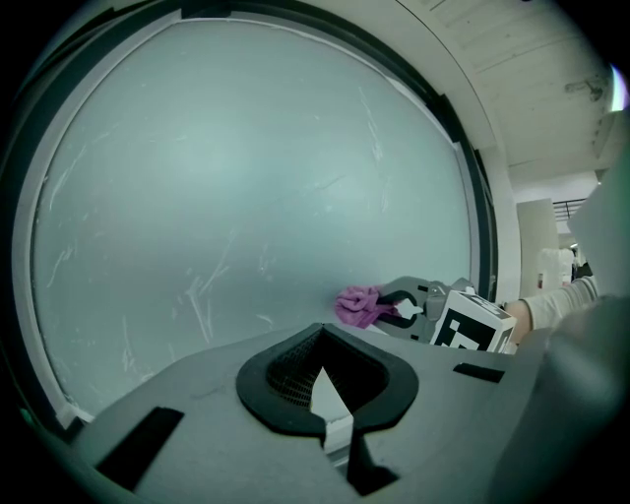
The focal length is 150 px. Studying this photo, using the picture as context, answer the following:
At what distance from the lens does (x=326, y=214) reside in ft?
0.78

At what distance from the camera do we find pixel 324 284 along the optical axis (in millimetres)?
233

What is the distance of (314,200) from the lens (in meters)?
0.23

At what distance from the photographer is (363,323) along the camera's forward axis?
20.8 centimetres

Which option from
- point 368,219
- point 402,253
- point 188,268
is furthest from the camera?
point 402,253

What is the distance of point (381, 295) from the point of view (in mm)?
218

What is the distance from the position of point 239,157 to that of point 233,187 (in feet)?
0.16

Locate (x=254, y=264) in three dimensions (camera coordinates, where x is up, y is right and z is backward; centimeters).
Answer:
(-1.9, -8.4, -19.1)

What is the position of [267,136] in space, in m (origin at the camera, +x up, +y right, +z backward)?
(0.184, -0.080, -0.199)

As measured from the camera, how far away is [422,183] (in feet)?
1.26

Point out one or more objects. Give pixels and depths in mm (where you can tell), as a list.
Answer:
- glass (246, 178)
- cloth (356, 305): 213 mm

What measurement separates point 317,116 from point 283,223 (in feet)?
0.78

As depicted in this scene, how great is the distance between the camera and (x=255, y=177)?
0.19 m

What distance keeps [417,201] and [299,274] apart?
0.38 meters

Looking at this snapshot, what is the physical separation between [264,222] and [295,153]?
130 millimetres

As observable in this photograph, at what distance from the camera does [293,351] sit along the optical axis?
7.2 cm

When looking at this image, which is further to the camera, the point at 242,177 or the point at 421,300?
the point at 242,177

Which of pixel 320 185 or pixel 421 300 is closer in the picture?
pixel 421 300
